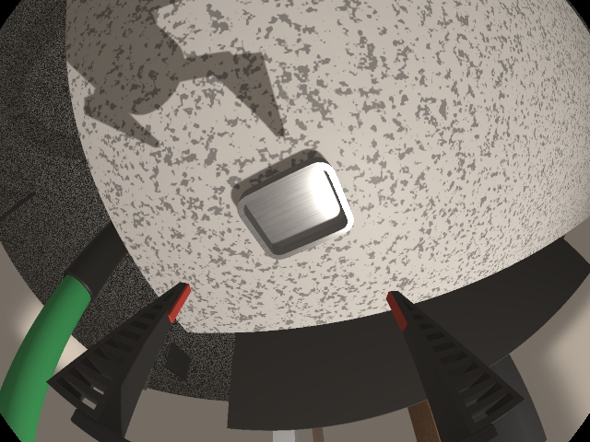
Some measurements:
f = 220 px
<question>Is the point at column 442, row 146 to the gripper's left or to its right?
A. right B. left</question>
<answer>A</answer>
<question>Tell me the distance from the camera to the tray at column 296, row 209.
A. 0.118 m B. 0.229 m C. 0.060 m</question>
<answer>B</answer>
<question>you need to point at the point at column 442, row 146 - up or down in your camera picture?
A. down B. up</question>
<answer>B</answer>
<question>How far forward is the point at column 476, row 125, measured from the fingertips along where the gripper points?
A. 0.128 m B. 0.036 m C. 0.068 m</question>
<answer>A</answer>
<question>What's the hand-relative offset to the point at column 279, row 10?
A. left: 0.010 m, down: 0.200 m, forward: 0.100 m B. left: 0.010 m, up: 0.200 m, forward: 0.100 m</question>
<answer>B</answer>
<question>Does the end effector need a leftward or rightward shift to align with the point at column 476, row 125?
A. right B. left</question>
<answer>A</answer>
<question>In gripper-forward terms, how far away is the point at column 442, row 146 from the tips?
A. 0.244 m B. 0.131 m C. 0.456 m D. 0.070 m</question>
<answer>B</answer>
